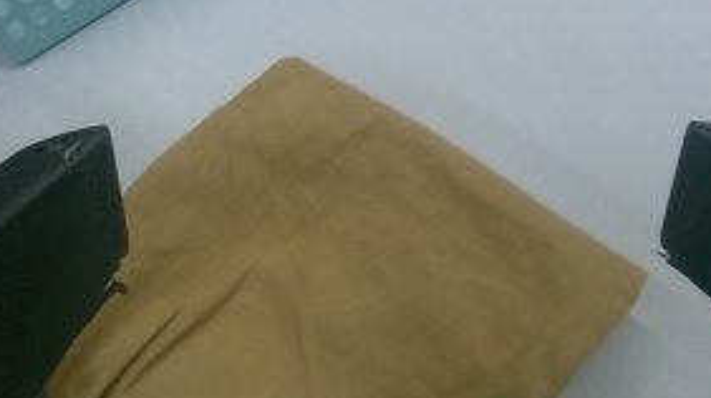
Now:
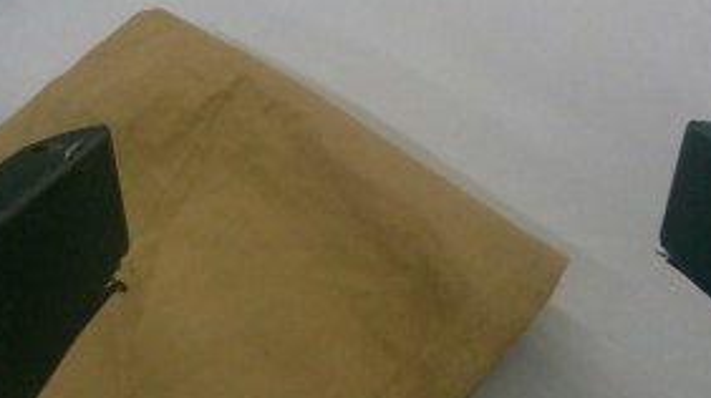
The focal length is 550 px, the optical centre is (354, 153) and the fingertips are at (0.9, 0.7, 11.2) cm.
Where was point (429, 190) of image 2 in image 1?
[542, 214]
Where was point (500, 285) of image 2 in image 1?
[601, 286]
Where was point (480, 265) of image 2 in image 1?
[585, 271]
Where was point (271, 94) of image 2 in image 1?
[405, 133]
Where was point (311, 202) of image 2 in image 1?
[444, 220]
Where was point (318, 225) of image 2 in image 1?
[452, 237]
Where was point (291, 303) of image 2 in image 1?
[433, 296]
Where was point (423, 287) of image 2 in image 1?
[541, 285]
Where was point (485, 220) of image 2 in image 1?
[585, 240]
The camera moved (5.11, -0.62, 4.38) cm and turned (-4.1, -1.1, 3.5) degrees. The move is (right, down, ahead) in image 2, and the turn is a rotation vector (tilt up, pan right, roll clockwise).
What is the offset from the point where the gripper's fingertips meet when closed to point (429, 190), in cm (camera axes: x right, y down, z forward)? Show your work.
Match in image 1: (542, 214)
Lens distortion: small
With the camera's turn undone = (542, 214) rotated by (4.1, 1.1, -3.5) degrees = (555, 163)
Disparity in x = 555 - 429 = 126 px
Pixels from centre = 555 - 354 = 201 px
Depth = (focal length · move right - pixels from centre · move ahead) / disparity = (550 · 5.11 - 201 · 4.38) / 126 = (2810.5 - 880.38) / 126 = 1930.12 / 126 = 15.3 cm
Right of the camera = (x - centre x) · depth / focal length = (429 - 354) · 15.3 / 550 = 2.1 cm
Down from the camera = (y - centre y) · depth / focal length = (190 - 153) · 15.3 / 550 = 1.0 cm
From the fingertips = (right, down, depth) - fingertips = (2.1, 1.0, 15.3) - (0.9, 0.7, 11.2) = (1.2, 0.3, 4.1) cm
Between the fingers? no
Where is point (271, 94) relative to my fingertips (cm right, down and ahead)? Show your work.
Match in image 1: (405, 133)
Lens distortion: small
With the camera's turn undone = (405, 133) rotated by (4.1, 1.1, -3.5) degrees = (413, 90)
Disparity in x = 413 - 271 = 142 px
Pixels from centre = 413 - 354 = 59 px
Depth = (focal length · move right - pixels from centre · move ahead) / disparity = (550 · 5.11 - 59 · 4.38) / 142 = (2810.5 - 258.42) / 142 = 2552.08 / 142 = 18.0 cm
Right of the camera = (x - centre x) · depth / focal length = (271 - 354) · 18.0 / 550 = -2.7 cm
Down from the camera = (y - centre y) · depth / focal length = (94 - 153) · 18.0 / 550 = -1.9 cm
From the fingertips = (right, down, depth) - fingertips = (-2.7, -1.9, 18.0) - (0.9, 0.7, 11.2) = (-3.6, -2.6, 6.8) cm
Between the fingers? no
